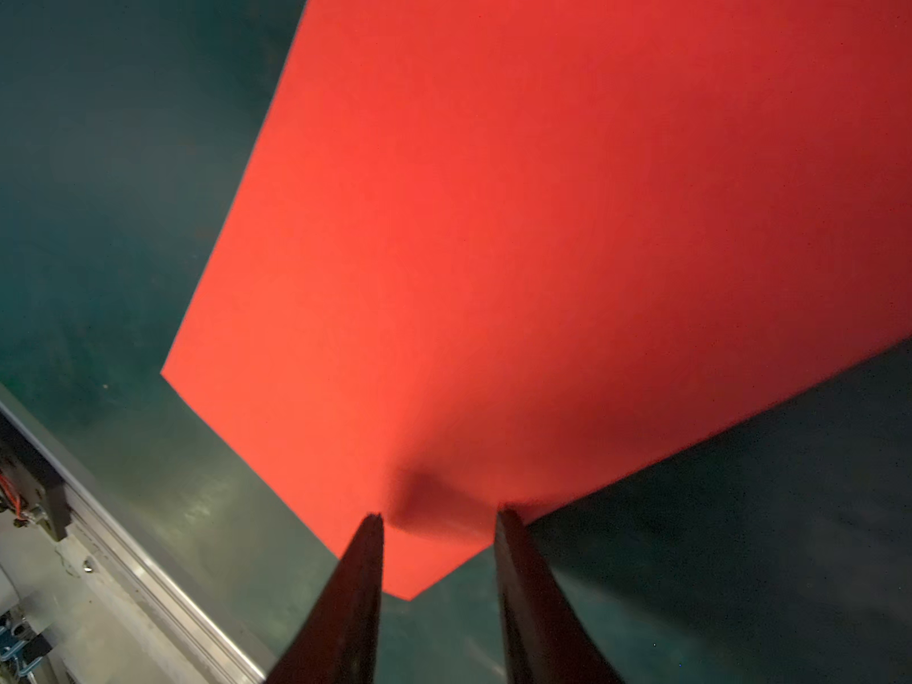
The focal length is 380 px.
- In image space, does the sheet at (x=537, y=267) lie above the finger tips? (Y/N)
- Y.
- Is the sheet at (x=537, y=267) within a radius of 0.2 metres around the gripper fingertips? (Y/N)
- Y.
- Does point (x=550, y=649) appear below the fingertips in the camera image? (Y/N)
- Y.
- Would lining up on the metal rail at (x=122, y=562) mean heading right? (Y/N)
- N.
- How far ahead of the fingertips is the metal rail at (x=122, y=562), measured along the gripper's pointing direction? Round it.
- 10 centimetres.
